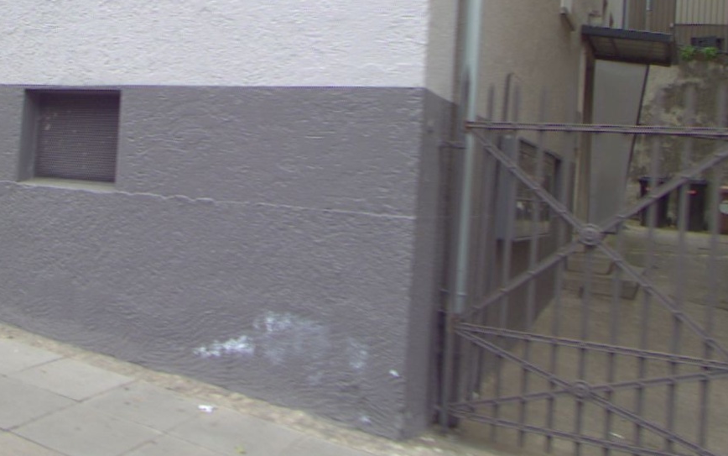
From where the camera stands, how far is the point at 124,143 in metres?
4.68

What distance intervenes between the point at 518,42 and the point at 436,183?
7.87ft

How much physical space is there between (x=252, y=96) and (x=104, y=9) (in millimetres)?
1168

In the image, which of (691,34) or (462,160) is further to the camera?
(691,34)

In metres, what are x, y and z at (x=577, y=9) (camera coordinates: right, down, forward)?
(2.33, -2.35, 9.63)

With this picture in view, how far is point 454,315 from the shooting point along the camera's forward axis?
14.9ft

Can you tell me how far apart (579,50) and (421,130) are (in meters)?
6.39

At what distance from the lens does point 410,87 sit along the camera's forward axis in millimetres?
4169

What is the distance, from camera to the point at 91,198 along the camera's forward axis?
15.9 ft

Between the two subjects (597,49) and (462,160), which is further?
(597,49)

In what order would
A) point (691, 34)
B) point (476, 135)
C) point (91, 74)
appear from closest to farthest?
point (476, 135) < point (91, 74) < point (691, 34)

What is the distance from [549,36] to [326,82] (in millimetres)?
4069

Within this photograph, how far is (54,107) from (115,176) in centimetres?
68

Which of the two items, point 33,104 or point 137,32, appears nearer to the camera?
point 137,32

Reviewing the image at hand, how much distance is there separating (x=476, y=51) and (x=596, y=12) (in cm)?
759

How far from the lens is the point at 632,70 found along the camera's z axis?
11.7m

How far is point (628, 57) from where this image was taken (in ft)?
38.4

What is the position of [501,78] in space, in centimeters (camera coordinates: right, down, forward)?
(92, -99, 586)

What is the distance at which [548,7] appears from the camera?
24.7 feet

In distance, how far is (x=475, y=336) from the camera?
4478 millimetres

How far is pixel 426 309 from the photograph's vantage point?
439 cm

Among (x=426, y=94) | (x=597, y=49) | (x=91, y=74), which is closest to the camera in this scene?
(x=426, y=94)

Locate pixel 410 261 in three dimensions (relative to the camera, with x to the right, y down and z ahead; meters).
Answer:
(0.21, 0.15, 4.16)
